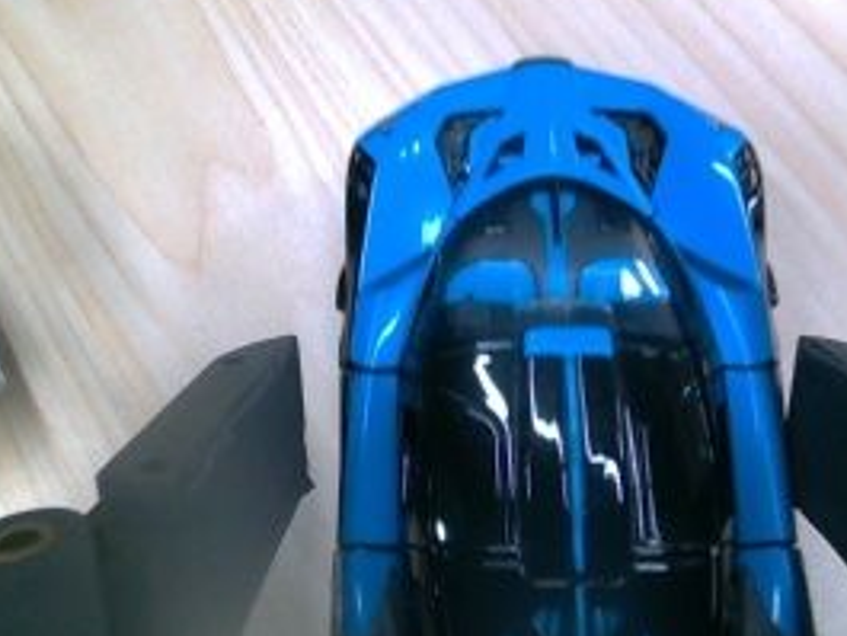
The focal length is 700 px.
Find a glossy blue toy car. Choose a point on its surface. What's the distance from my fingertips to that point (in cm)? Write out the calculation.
Where the fingertips would meet: pixel (539, 375), depth: about 11.2 cm
Glossy blue toy car: pixel (567, 567), depth: about 7.3 cm
Forward = object depth - fingertip depth = 7.3 - 11.2 = -3.9 cm
Right of the fingertips: about 0.0 cm
Down from the fingertips: about 1.8 cm
Distance = sqrt(forward^2 + right^2 + down^2) = sqrt((-3.9)^2 + 0.0^2 + 1.8^2) = 4.3 cm
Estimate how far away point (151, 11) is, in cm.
15.7
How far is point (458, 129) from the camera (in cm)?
8.9
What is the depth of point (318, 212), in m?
0.138
